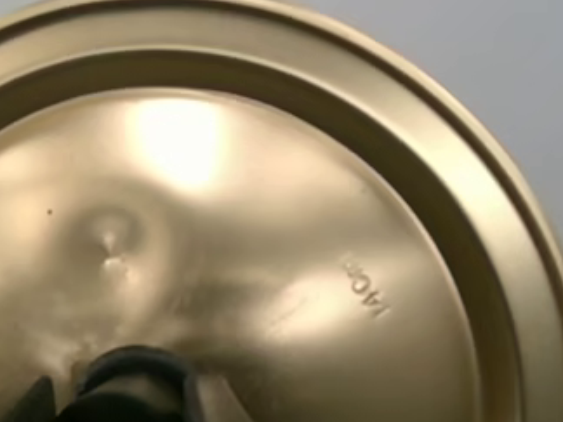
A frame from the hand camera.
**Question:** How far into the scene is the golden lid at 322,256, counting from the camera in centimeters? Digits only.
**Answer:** 15.2

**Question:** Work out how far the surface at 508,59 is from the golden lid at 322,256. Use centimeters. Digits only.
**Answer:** 27.1

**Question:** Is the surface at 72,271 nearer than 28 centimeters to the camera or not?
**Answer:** yes

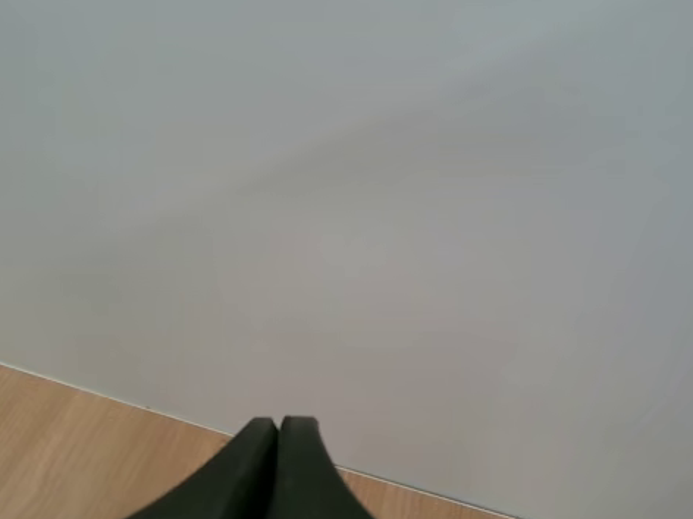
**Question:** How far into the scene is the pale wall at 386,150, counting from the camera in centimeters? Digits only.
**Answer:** 24.1

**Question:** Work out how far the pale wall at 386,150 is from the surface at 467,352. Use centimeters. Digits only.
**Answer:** 12.7

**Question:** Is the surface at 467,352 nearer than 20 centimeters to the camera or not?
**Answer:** no

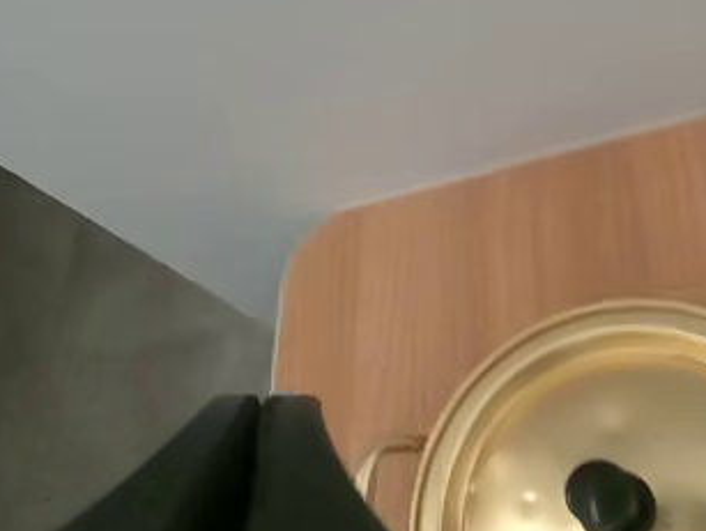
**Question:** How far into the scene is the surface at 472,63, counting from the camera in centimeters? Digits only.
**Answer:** 44.0

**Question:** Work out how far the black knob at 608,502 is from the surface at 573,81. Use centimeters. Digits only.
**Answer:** 22.8

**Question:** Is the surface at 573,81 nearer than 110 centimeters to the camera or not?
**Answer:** yes

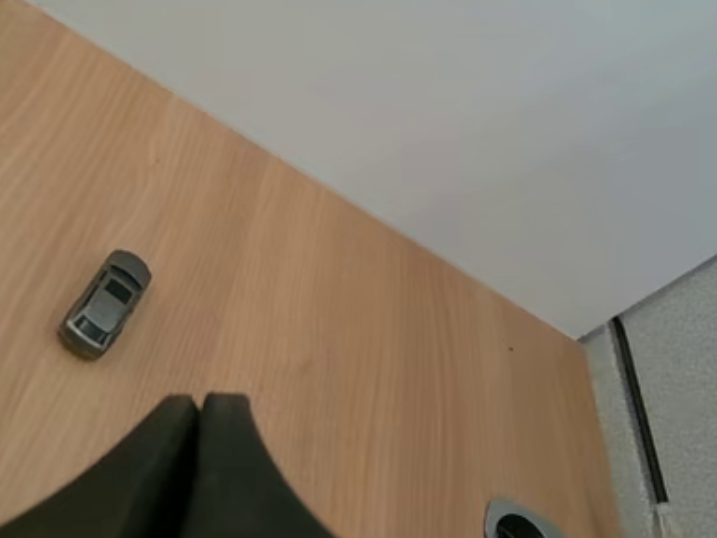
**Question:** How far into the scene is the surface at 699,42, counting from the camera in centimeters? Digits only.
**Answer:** 45.5

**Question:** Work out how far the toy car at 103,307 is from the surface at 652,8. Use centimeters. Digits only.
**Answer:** 36.0

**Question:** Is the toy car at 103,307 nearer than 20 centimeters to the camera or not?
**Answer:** no

